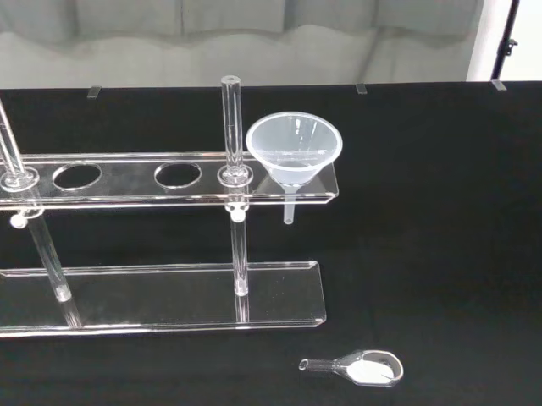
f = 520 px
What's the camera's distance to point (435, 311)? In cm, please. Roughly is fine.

61 cm

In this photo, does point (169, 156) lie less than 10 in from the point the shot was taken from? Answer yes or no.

no

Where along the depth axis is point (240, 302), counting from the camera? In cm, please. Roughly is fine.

62 cm

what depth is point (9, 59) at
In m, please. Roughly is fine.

1.26 m

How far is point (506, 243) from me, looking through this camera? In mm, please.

703 mm

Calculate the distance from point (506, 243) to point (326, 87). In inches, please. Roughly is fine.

19 in

